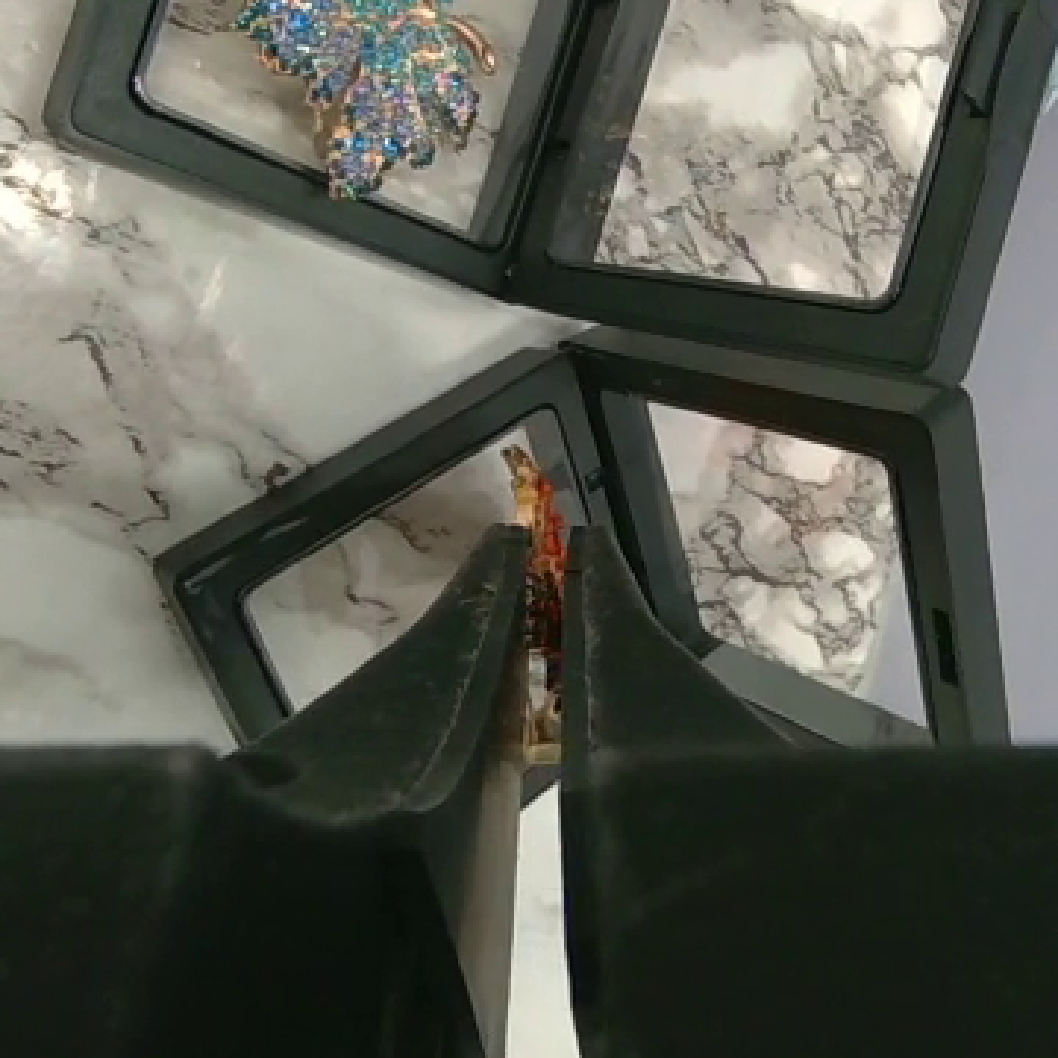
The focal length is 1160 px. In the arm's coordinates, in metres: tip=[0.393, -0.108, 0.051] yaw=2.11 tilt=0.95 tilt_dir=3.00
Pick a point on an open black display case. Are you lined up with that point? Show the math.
Open black display case: at (368, 471)
Going straight down, the gripper lands at: (410, 504)
Offset right in the picture ≈ -0.007 m
Offset up in the picture ≈ 0.006 m
Picture right, in the arm's axes = (cos(yaw), sin(yaw)) = (cos(2.11), sin(2.11)) = (-0.513, 0.858)
Picture up, in the arm's axes = (-sin(yaw), cos(yaw)) = (-0.858, -0.513)
Move = offset right · picture right + offset up · picture up = -0.007 · (-0.513, 0.858) + 0.006 · (-0.858, -0.513) = (-0.002, -0.009) m
New position = tip + move = (0.393, -0.108) + (-0.002, -0.009) = (0.391, -0.117) m
Distance to move = √((-0.002)² + (-0.009)²) = 0.009 m
Lined up (within 0.02 m)? 0.009 < 0.02, so yes
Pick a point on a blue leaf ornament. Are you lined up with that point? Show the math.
Blue leaf ornament: at (354, 13)
Going straight down, the gripper lands at: (410, 504)
Offset right in the picture ≈ -0.014 m
Offset up in the picture ≈ 0.068 m
Picture right, in the arm's axes = (cos(yaw), sin(yaw)) = (cos(2.11), sin(2.11)) = (-0.513, 0.858)
Picture up, in the arm's axes = (-sin(yaw), cos(yaw)) = (-0.858, -0.513)
Move = offset right · picture right + offset up · picture up = -0.014 · (-0.513, 0.858) + 0.068 · (-0.858, -0.513) = (-0.051, -0.047) m
New position = tip + move = (0.393, -0.108) + (-0.051, -0.047) = (0.342, -0.155) m
Distance to move = √((-0.051)² + (-0.047)²) = 0.069 m
Lined up (within 0.02 m)? 0.069 ≥ 0.02, so no
